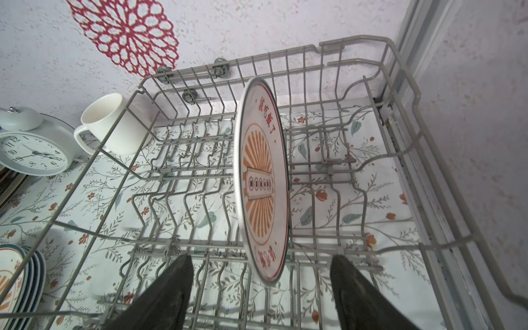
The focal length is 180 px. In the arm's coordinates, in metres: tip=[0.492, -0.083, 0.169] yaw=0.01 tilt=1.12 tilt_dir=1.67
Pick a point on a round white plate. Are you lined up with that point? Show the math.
Round white plate: at (259, 157)
Spot straight below the gripper: (279, 285)
Error right in the image ≈ -0.011 m
Error up in the image ≈ 0.094 m
Image right, in the arm's axes = (cos(yaw), sin(yaw)) = (cos(0.01), sin(0.01)) = (1.000, 0.010)
Image up, in the arm's axes = (-sin(yaw), cos(yaw)) = (-0.010, 1.000)
Move = error right × image right + error up × image up = -0.011 × (1.000, 0.010) + 0.094 × (-0.010, 1.000) = (-0.012, 0.094) m
Goal = tip + move = (0.492, -0.083) + (-0.012, 0.094) = (0.480, 0.011) m
Length of the move = √((-0.012)² + 0.094²) = 0.095 m
Lined up (within 0.02 m)? 0.095 ≥ 0.02, so no
